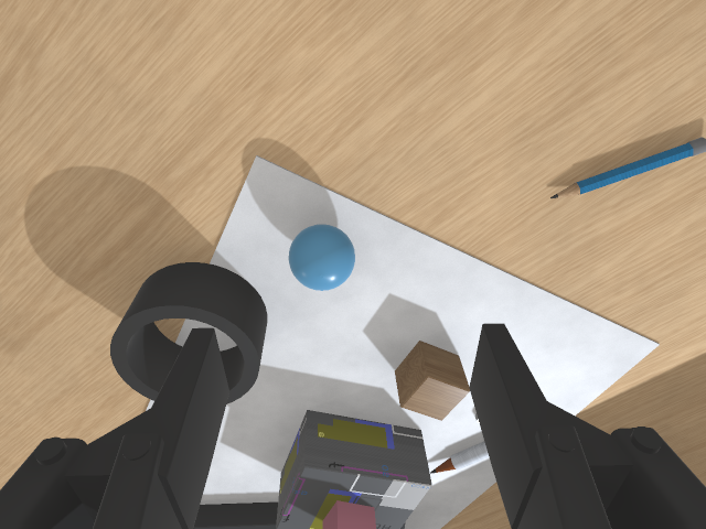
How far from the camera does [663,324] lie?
372 mm

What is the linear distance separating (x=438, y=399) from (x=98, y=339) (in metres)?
0.27

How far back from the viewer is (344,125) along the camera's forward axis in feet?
0.89

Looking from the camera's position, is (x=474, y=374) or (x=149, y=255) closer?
(x=474, y=374)

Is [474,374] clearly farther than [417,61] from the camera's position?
No

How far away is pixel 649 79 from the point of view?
264mm

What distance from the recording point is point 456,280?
0.34 m

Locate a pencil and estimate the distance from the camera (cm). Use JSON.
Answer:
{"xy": [635, 168], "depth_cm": 28.5}

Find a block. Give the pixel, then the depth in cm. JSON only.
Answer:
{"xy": [430, 381], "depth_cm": 33.9}

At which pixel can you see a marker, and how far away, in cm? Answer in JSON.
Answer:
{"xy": [463, 459], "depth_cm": 44.2}

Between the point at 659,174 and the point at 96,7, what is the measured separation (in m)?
0.34

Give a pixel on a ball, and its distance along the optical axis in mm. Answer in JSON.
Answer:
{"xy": [321, 257], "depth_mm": 273}

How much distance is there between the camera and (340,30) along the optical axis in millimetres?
243

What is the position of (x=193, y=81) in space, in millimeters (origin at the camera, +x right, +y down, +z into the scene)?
(-88, -102, 254)

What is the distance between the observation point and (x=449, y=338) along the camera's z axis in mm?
369

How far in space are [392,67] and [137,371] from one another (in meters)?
0.26

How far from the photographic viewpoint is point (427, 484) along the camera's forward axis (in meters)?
0.39

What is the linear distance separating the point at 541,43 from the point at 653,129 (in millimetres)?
95

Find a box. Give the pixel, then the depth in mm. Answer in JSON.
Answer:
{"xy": [352, 471], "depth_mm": 373}

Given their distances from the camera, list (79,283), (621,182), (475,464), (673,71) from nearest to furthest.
(673,71)
(621,182)
(79,283)
(475,464)

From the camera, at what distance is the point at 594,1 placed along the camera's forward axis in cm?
24.1

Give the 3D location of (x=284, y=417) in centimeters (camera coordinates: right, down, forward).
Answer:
(-6.2, 13.8, 41.4)
